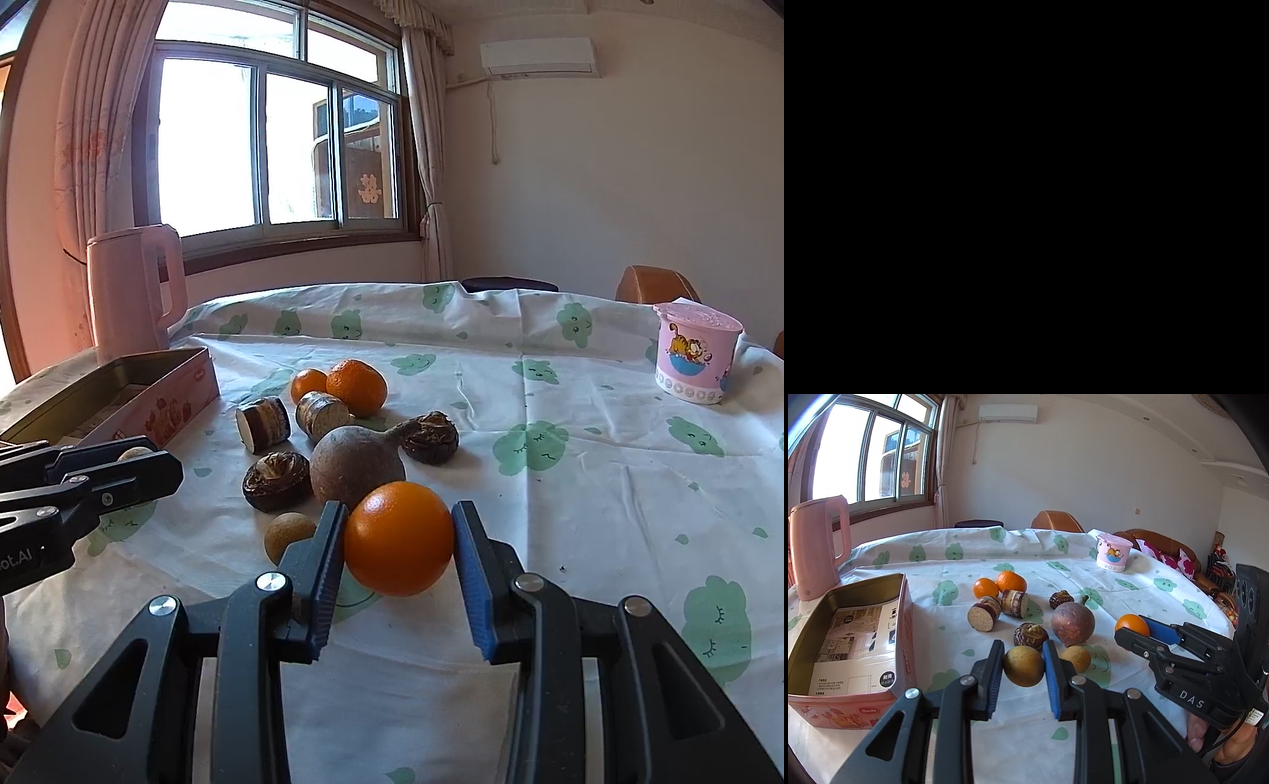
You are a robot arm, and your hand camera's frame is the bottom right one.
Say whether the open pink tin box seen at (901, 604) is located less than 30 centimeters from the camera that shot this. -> yep
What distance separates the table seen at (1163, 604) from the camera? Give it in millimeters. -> Roughly 309 millimeters.
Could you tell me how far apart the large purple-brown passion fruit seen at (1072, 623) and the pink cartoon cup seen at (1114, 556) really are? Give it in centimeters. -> Approximately 33.8 centimeters.
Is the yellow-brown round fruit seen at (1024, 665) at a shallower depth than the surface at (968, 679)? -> nope
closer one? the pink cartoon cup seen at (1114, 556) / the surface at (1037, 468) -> The pink cartoon cup seen at (1114, 556), I think.
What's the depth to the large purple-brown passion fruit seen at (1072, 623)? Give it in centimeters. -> About 18.0 centimeters.
